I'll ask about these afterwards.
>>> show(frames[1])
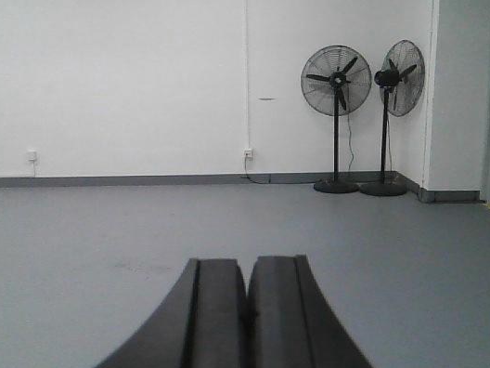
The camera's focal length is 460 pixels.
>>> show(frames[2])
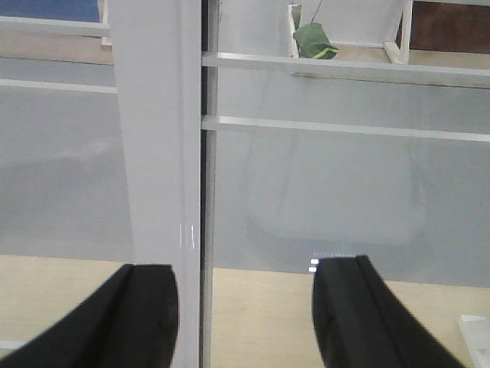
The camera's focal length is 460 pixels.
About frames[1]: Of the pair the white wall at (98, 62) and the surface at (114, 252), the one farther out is the white wall at (98, 62).
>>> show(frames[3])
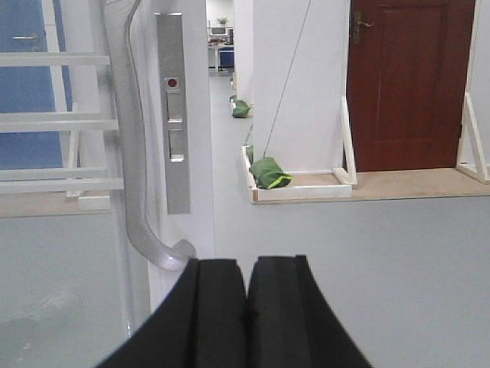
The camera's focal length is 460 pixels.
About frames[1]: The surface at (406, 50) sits 378 cm from the camera.
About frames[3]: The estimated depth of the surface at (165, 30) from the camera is 46 cm.
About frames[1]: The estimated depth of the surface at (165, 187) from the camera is 424 cm.
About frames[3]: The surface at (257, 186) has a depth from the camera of 276 cm.
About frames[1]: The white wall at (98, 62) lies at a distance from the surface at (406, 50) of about 268 cm.
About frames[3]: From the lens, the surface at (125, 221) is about 50 cm away.
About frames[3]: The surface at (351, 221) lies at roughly 242 cm from the camera.
